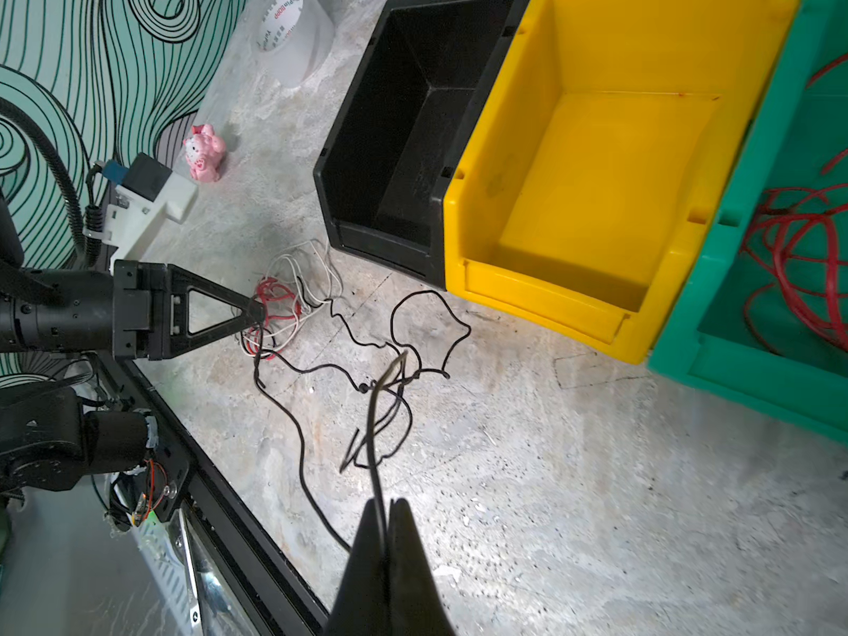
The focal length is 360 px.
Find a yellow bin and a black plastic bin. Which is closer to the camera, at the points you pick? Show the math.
Yellow bin: at (594, 168), depth ~ 24.5 cm
Black plastic bin: at (435, 51), depth ~ 29.1 cm
Compare the depths: 24.5 < 29.1
Closer: yellow bin
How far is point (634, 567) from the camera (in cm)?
19.2
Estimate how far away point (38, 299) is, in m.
0.232
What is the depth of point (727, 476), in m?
0.182
